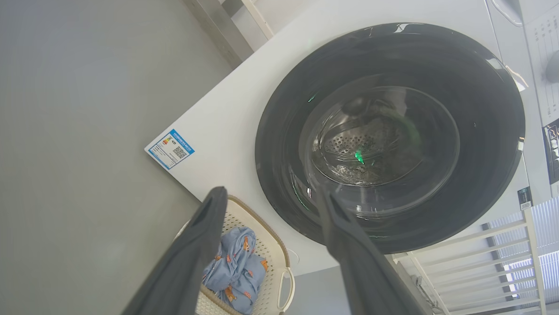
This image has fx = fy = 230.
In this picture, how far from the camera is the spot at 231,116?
0.460 meters
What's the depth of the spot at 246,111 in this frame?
0.450 meters
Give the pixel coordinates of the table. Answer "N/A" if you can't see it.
N/A
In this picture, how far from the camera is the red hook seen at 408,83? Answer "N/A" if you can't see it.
N/A
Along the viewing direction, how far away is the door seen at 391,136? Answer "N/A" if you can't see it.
0.488 meters
